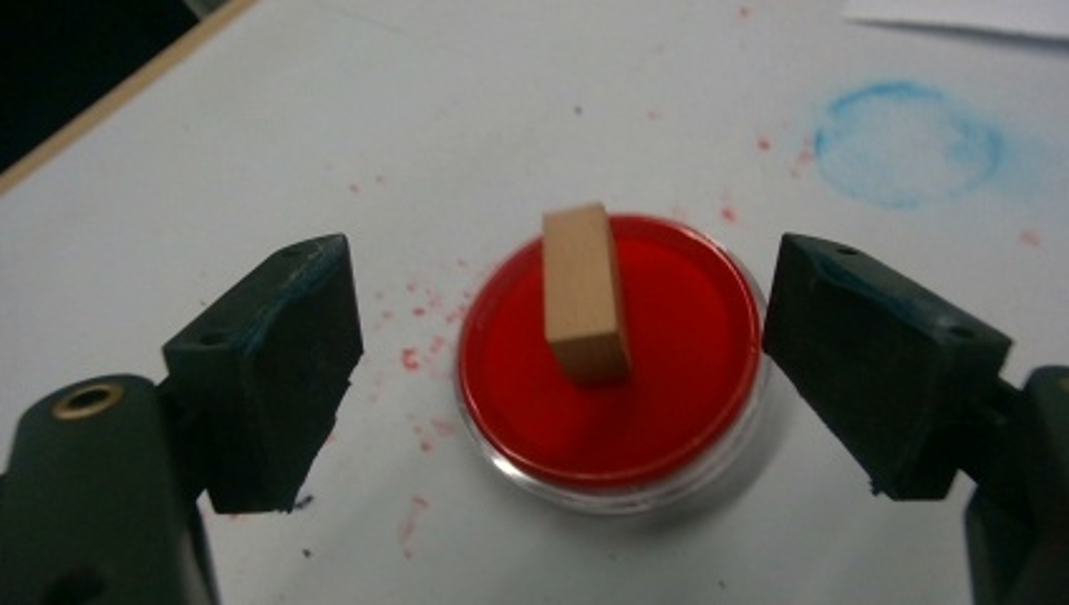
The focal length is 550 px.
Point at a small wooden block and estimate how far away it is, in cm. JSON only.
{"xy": [583, 293], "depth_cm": 11.5}
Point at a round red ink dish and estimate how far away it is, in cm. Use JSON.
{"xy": [689, 359], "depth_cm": 12.7}
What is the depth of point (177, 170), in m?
0.275
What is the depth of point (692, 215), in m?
0.166
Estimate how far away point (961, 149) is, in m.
0.150
